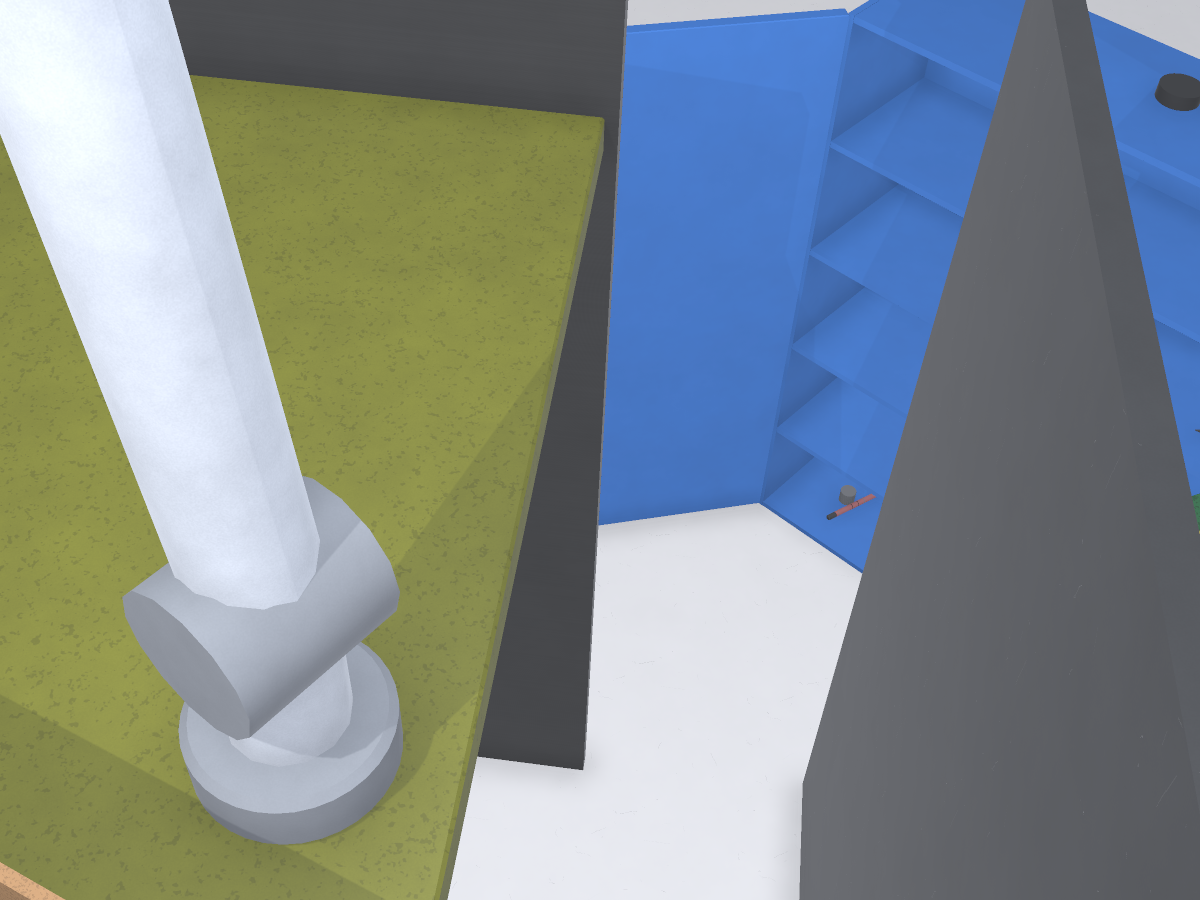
<question>Depth of the spot at pixel (554, 207) from the viewer in metres?</question>
<answer>0.906</answer>
<question>Is the spot at pixel (1009, 308) less than 1.7 meters from the camera?</question>
<answer>Yep.</answer>
<question>I'd like the distance from the camera to the spot at pixel (702, 718). Use metres.</question>
<answer>1.680</answer>
<question>The spot at pixel (718, 15) vs the spot at pixel (200, 407): is the first one nearer the camera?</question>
<answer>Nope.</answer>
<question>How far off is the spot at pixel (49, 277) from whoever took this picture in metres?</question>
<answer>0.842</answer>
<question>What's the depth to the spot at pixel (812, 583) in metres?</question>
<answer>1.823</answer>
<question>what is distance between the spot at pixel (200, 407) and the spot at pixel (554, 207)
Use metres.</question>
<answer>0.489</answer>
